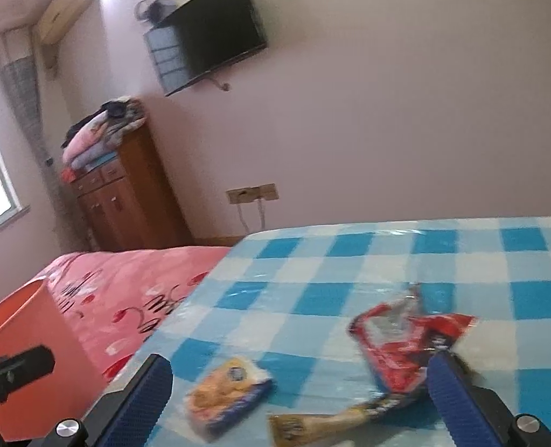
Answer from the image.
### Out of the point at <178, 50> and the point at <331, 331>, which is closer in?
The point at <331, 331>

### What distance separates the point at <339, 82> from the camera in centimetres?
132.7 cm

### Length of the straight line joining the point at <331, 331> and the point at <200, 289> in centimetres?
23.0 cm

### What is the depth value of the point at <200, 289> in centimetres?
46.3 cm

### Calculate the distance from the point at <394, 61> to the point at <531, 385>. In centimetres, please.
129.6 cm

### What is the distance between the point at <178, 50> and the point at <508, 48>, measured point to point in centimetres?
152.7 cm

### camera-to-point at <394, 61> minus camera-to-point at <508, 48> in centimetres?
27.4 cm

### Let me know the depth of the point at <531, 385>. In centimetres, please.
16.3 cm

